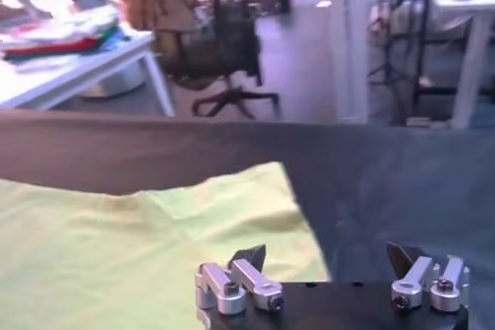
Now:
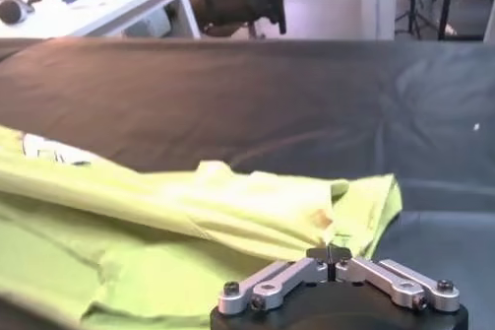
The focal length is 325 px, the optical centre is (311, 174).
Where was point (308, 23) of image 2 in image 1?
[287, 74]
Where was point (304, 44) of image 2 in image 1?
[259, 128]
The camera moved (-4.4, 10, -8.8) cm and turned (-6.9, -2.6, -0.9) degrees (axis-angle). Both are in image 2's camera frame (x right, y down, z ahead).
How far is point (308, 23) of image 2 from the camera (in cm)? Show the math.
Match in image 1: (287, 74)
Lens distortion: small
With the camera's turn undone = (287, 74) rotated by (6.9, 2.6, 0.9) degrees = (303, 29)
Shift in y = 29 - 23 = 6 px, too small to triangulate
Depth by eye ≈ 285.1 cm
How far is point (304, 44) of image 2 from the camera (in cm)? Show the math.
Match in image 1: (259, 128)
Lens distortion: small
With the camera's turn undone = (259, 128) rotated by (6.9, 2.6, 0.9) degrees = (274, 87)
Shift in y = 87 - 44 = 43 px
Pixels from centre = 87 - 174 = -87 px
Depth = (focal length · move down - pixels from centre · move ahead) / shift = (325 · 10 - (-87) · (-8.8)) / 43 = (3250 - 765.6) / 43 = 2484.4 / 43 = 57.8 cm
